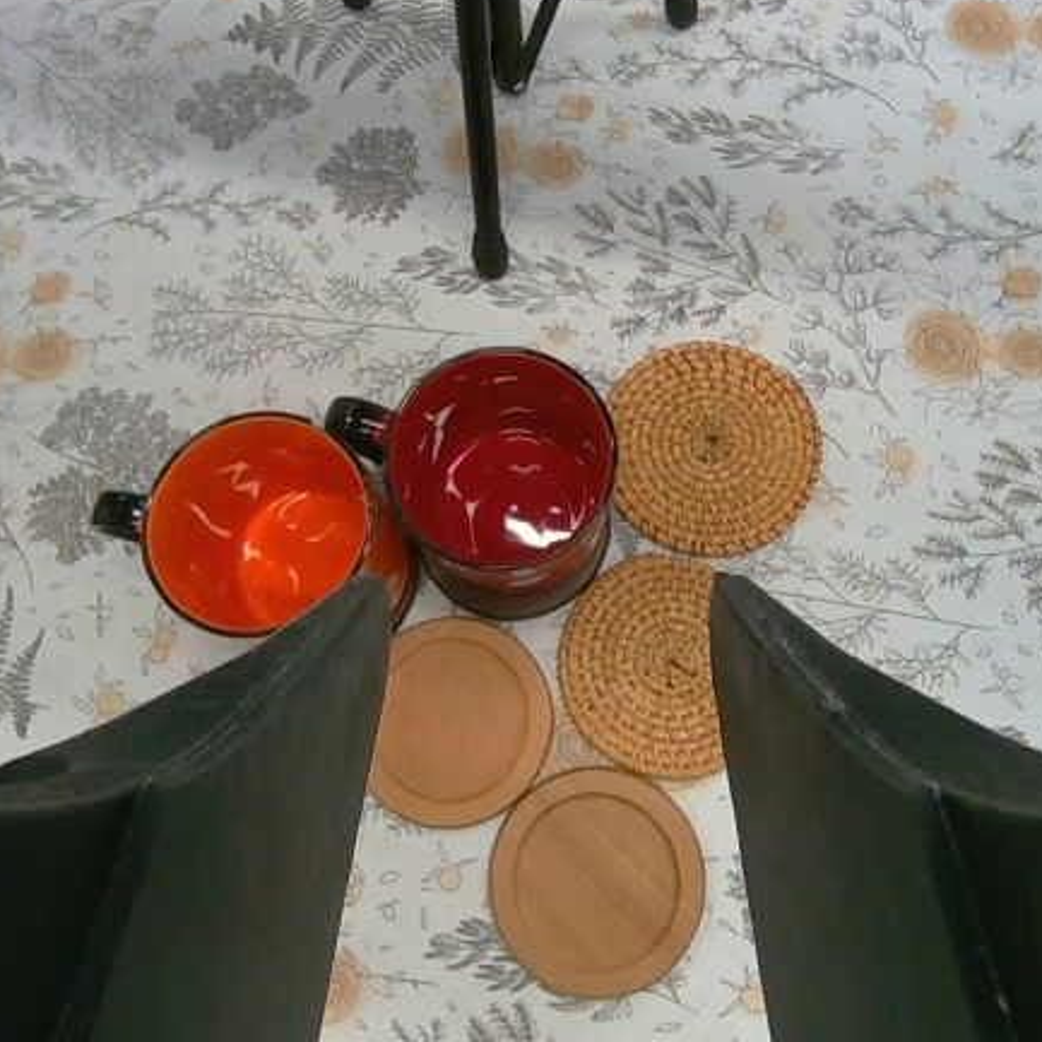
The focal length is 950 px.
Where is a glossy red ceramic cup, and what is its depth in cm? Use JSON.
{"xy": [499, 453], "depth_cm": 43.4}
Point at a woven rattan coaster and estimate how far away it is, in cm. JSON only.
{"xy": [718, 427], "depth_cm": 45.3}
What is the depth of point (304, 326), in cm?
48.1
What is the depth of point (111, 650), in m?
0.43
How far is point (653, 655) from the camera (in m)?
0.42
